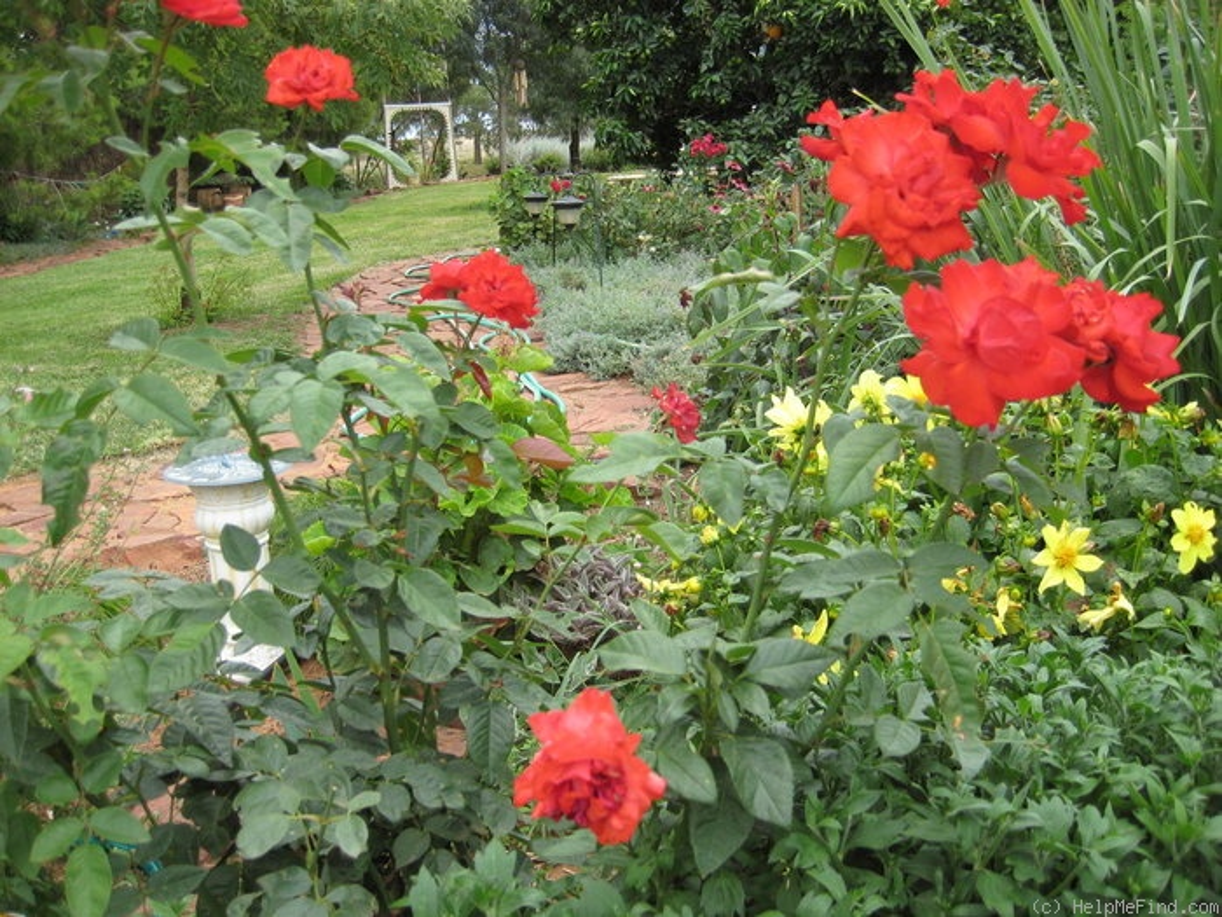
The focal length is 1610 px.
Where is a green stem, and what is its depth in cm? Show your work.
Location: (802, 451)
Edge pixels: (746, 640), (868, 259)
Span in the image = √((868 − 746)² + (640 − 259)²) = 400 px
True span ≈ 24.1 cm
Depth = focal length × true span / span in the image = 1610 × 24.1 / 400 = 97.0 cm
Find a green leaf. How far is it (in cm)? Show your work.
Location: (954, 690)
Edge pixels: (936, 622), (974, 774)
Span in the image = √((974 − 936)² + (774 − 622)²) = 157 px
True span ≈ 8.9 cm
Depth = focal length × true span / span in the image = 1610 × 8.9 / 157 = 91.3 cm
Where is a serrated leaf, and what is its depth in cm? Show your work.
Location: (788, 664)
Edge pixels: (742, 671), (835, 661)
Span in the image = √((835 − 742)² + (671 − 661)²) = 94 px
True span ≈ 5.5 cm
Depth = focal length × true span / span in the image = 1610 × 5.5 / 94 = 94.2 cm
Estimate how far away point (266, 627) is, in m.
0.97
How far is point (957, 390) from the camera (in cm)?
83.4
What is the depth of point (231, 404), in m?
1.01
